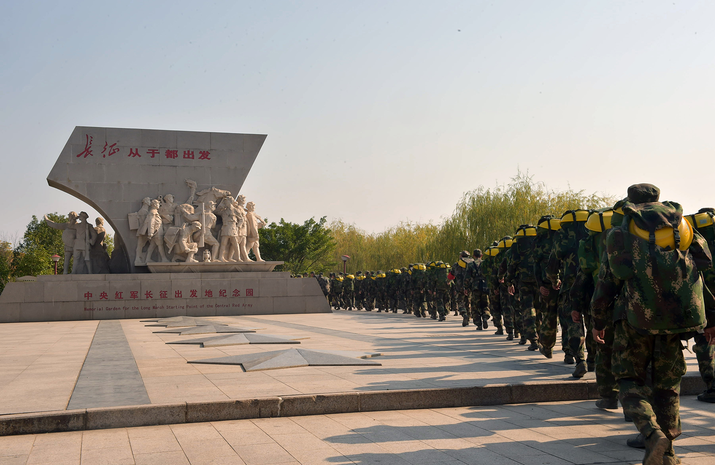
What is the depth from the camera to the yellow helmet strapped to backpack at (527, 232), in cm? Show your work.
Edge pixels: (514, 235), (536, 230)
Real size parallel to the image plane ≈ 34.0 cm
Size in pixels = √((536 − 514)² + (235 − 230)²) = 23 px
Focal length ≈ 620 px
Distance from the camera = focal length × real size / size in pixels = 620 × 34.0 / 23 = 916.5 cm
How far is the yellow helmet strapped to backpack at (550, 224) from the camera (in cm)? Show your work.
Edge pixels: (539, 222), (560, 227)
Real size parallel to the image plane ≈ 28.2 cm
Size in pixels = √((560 − 539)² + (227 − 222)²) = 22 px
Distance from the camera = focal length × real size / size in pixels = 620 × 28.2 / 22 = 794.7 cm
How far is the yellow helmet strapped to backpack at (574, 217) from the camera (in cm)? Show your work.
Edge pixels: (560, 219), (589, 213)
Real size parallel to the image plane ≈ 33.9 cm
Size in pixels = √((589 − 560)² + (219 − 213)²) = 30 px
Distance from the camera = focal length × real size / size in pixels = 620 × 33.9 / 30 = 700.6 cm
